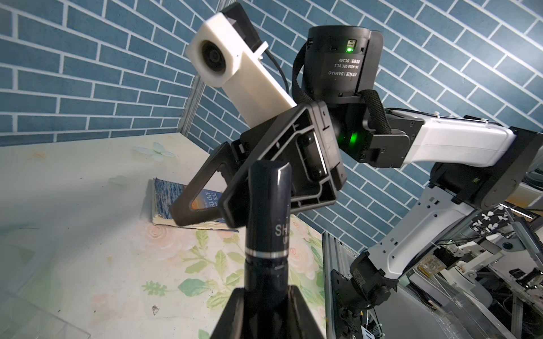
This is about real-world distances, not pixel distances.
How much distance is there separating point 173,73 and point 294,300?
28.62 inches

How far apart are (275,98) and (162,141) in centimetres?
63.6

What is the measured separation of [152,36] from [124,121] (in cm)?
23.1

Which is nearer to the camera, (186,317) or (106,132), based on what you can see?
(186,317)

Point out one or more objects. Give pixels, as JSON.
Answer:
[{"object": "glossy black lipstick", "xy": [267, 223]}, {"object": "blue book", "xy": [164, 202]}]

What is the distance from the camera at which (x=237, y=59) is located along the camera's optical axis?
0.122 meters

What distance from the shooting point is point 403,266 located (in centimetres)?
40.2

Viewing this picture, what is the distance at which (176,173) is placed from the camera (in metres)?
0.560

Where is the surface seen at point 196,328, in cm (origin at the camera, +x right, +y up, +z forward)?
(-10.3, -20.6, 28.5)

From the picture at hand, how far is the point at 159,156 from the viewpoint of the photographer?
1.891 ft

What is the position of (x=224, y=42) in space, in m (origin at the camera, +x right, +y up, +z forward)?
(-0.025, 0.079, 0.116)

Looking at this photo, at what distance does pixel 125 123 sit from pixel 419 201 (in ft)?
2.529

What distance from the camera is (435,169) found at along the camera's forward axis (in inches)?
14.54

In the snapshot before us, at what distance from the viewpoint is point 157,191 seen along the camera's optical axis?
0.435 meters

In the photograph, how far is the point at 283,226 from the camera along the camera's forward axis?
0.238ft

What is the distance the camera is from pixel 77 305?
0.237m

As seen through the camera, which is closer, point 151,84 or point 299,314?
point 299,314

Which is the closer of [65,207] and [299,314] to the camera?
[299,314]
